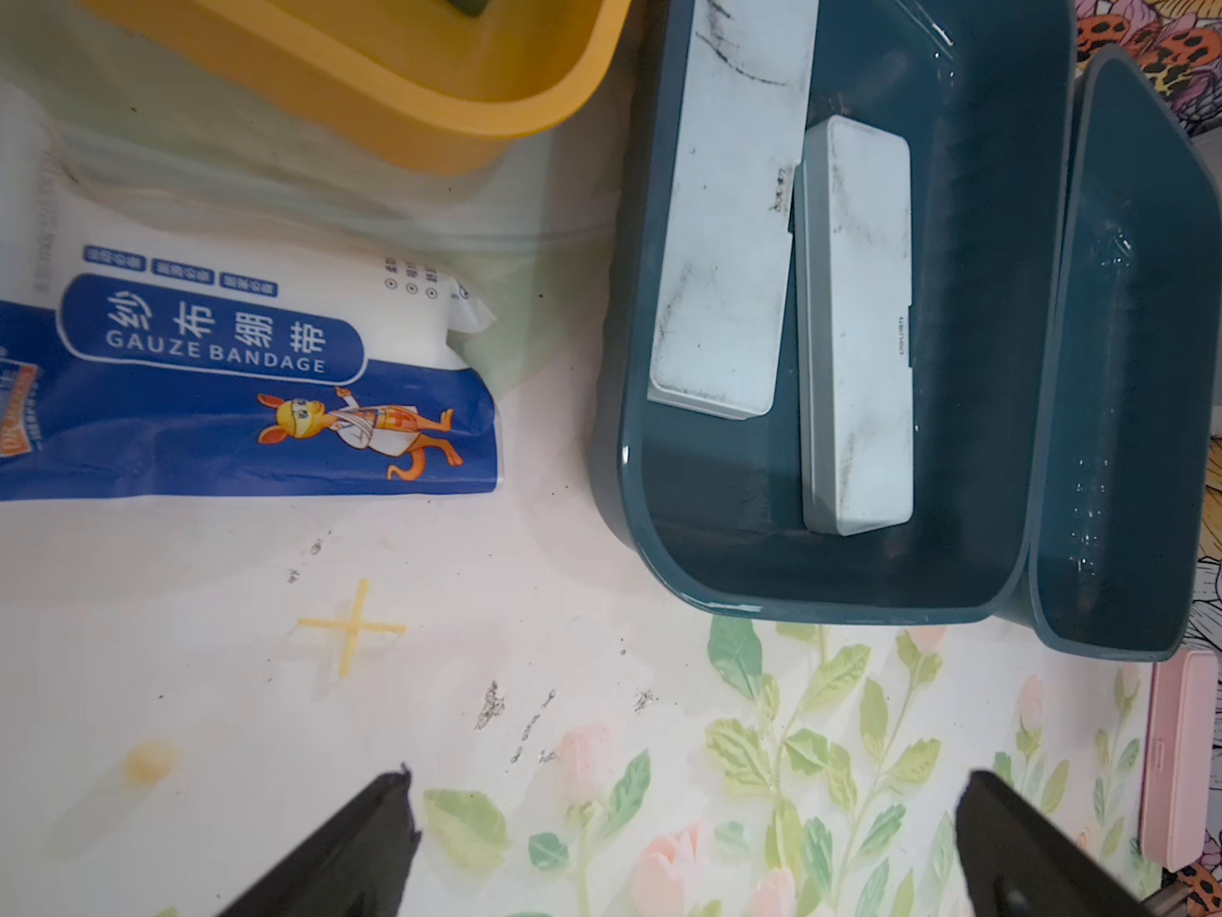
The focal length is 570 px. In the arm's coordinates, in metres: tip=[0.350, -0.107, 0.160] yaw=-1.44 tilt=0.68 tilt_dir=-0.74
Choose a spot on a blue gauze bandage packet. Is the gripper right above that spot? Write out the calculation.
Blue gauze bandage packet: pixel (125, 358)
Going straight down, the gripper lands at: (493, 608)
Gap right in the picture ~ -0.094 m
Gap up in the picture ~ 0.080 m
Picture right, in the arm's axes = (cos(yaw), sin(yaw)) = (cos(-1.44), sin(-1.44)) = (0.130, -0.991)
Picture up, in the arm's axes = (-sin(yaw), cos(yaw)) = (0.991, 0.130)
Move = gap right * picture right + gap up * picture up = -0.094 * (0.130, -0.991) + 0.080 * (0.991, 0.130) = (0.067, 0.104) m
New position = tip + move = (0.350, -0.107) + (0.067, 0.104) = (0.417, -0.003) m
Distance to move = sqrt(0.067**2 + 0.104**2) = 0.124 m
Lined up (within 0.02 m)? 0.124 >= 0.02, so no
